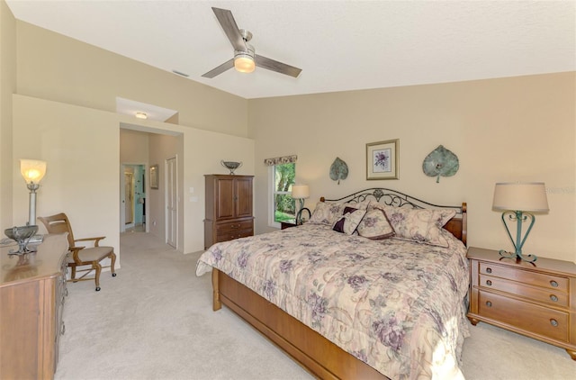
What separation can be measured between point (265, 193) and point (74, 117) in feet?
11.8

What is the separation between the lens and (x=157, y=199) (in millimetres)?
6438

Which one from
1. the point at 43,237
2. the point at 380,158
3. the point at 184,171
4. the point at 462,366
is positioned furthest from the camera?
the point at 184,171

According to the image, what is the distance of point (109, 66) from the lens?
13.1 feet

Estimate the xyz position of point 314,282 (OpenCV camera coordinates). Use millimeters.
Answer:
(189, 658, 1651)

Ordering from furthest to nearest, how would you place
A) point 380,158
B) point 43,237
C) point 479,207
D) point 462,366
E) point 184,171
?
point 184,171 → point 380,158 → point 479,207 → point 43,237 → point 462,366

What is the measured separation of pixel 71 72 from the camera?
12.0 feet

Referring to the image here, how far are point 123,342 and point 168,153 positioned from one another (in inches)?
178

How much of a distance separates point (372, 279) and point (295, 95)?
13.6 feet

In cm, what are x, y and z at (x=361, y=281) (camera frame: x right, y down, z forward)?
(49, 61, 154)

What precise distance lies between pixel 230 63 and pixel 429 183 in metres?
2.96

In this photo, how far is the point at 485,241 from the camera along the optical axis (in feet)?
9.34

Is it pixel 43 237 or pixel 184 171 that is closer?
pixel 43 237

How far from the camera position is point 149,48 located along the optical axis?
325 cm

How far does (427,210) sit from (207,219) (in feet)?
13.4

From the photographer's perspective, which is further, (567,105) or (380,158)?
(380,158)

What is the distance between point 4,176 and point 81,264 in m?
1.38

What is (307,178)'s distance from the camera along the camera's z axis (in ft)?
15.4

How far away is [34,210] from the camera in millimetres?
2404

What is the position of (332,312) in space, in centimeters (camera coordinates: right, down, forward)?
(28, 78, 148)

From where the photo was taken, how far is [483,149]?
9.25ft

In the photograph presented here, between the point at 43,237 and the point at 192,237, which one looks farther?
the point at 192,237

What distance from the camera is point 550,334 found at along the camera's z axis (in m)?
1.96
